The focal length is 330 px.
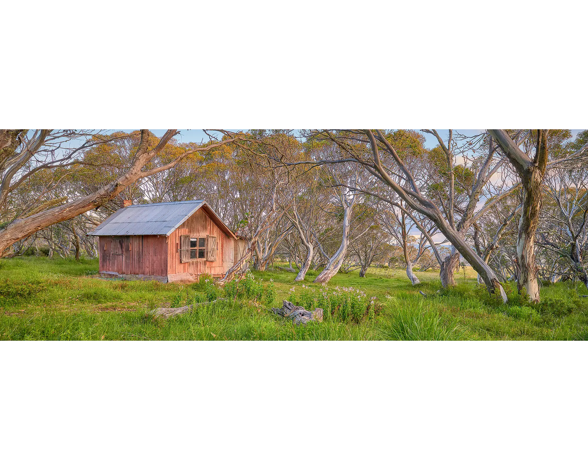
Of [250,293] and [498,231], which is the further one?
[498,231]

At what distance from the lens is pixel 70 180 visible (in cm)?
1338

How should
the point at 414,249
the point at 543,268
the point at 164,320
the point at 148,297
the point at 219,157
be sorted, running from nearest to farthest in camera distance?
the point at 164,320, the point at 148,297, the point at 543,268, the point at 219,157, the point at 414,249

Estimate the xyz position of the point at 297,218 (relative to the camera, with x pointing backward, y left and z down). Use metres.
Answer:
(-15.46, -0.16, -0.76)

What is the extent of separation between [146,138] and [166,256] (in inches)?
263

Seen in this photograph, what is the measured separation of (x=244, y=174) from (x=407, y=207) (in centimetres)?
763

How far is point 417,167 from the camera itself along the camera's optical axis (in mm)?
12852

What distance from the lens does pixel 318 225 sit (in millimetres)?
18188

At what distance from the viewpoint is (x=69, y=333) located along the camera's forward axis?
13.5 ft

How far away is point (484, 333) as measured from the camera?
4.80 meters

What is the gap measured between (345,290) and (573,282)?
7.53 meters

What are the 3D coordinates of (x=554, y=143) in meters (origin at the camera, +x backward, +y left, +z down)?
(-8.84, -7.03, -2.47)

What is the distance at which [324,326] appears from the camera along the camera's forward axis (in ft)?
13.5

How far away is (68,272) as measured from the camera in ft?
41.7

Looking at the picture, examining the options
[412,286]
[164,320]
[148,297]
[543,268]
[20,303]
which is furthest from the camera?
[412,286]

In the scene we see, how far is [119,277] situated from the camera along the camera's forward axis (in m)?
12.3

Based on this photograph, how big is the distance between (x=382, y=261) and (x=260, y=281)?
53.0ft

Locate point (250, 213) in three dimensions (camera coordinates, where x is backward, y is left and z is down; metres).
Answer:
(-13.09, 1.75, -0.84)

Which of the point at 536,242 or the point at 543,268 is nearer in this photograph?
the point at 536,242

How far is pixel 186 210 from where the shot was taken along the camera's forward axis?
12.0 m

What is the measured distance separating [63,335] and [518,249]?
7732 mm

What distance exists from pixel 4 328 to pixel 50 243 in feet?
61.6

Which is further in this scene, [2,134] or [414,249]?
[414,249]
